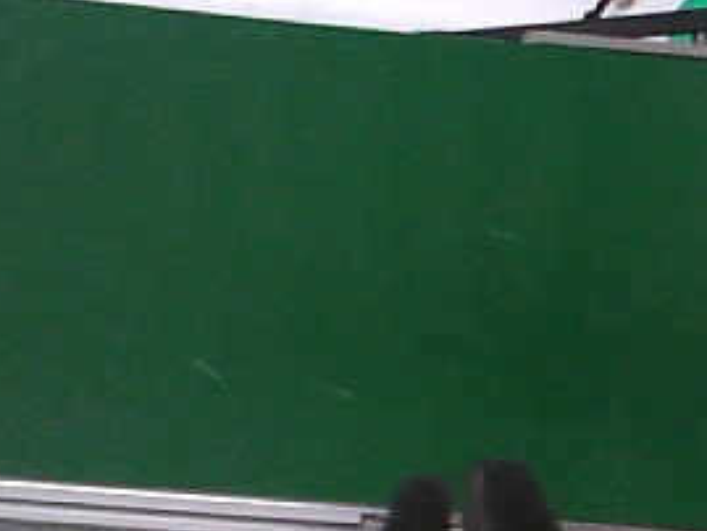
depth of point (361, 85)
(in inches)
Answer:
14.2 in.
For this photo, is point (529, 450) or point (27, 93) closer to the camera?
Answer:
Point (529, 450).
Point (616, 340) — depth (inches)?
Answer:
12.5 in.
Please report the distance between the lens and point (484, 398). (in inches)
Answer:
12.1 in.
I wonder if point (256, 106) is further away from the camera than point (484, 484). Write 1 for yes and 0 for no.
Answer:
1
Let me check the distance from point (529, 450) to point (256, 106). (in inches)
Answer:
4.8 in.
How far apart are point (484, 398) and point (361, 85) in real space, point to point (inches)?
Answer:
4.0 in.
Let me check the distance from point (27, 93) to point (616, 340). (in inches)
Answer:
6.7 in.
